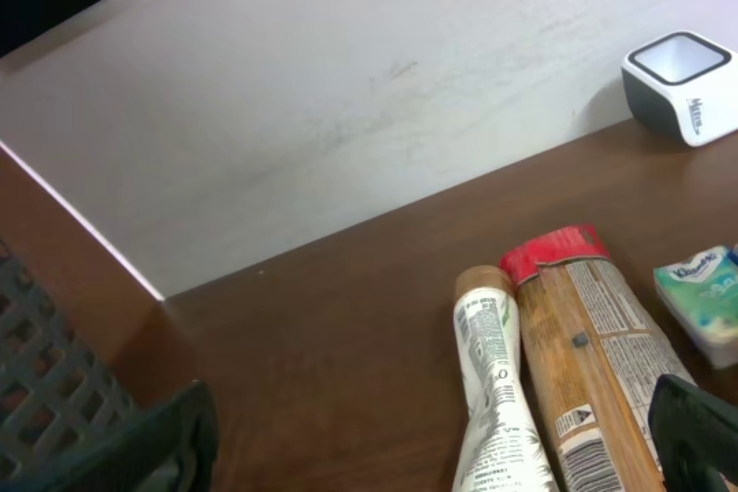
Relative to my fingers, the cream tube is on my right.
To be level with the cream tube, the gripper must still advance 8.1 cm.
